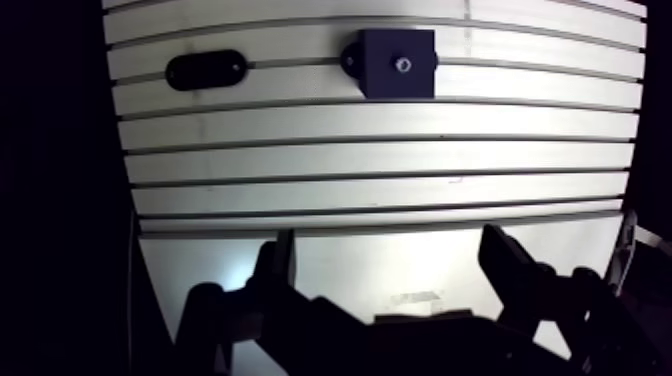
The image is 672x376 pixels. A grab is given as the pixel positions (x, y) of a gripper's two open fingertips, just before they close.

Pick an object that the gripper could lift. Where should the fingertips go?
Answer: [[205, 45], [207, 94]]

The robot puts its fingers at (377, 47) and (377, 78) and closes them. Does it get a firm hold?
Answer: No

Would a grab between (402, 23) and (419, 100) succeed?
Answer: Yes

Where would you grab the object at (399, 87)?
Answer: [[394, 100], [403, 23]]

